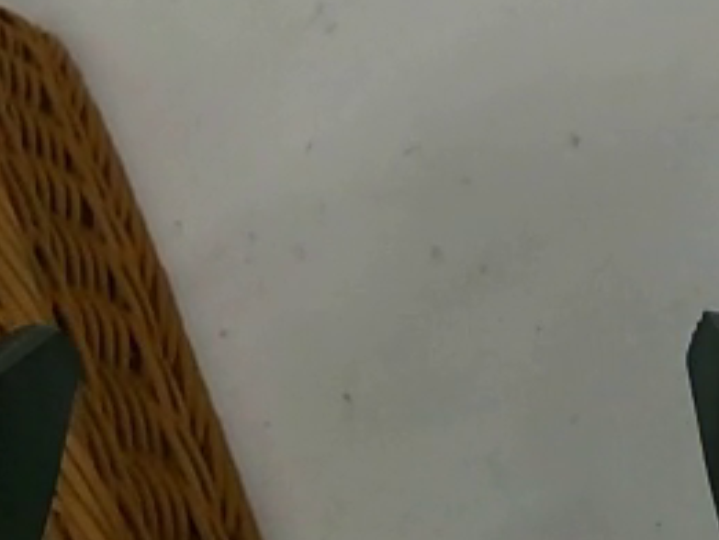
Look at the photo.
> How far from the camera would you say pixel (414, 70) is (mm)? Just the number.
287
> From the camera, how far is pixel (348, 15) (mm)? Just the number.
305
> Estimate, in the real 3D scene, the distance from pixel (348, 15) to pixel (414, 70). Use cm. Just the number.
3
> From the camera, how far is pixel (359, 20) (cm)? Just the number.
30
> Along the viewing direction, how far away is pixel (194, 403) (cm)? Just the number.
30
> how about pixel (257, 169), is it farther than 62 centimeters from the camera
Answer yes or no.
no
